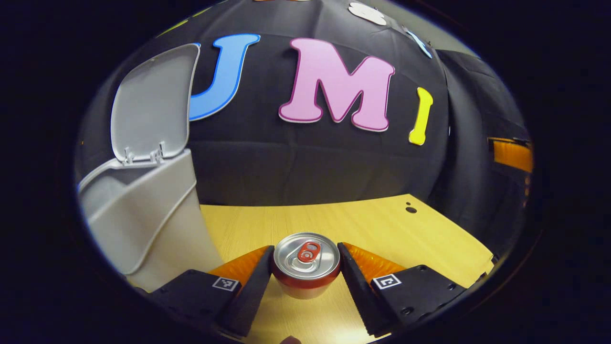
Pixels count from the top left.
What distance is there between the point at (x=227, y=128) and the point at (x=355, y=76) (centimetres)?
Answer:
39.1 cm.
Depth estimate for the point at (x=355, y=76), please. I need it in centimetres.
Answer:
33.3 cm.
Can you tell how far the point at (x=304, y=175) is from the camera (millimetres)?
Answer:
492 mm.
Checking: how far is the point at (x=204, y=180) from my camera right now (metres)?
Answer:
0.412 m.
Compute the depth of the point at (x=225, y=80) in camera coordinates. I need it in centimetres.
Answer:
26.9 cm.
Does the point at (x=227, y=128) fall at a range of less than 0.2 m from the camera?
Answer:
No.
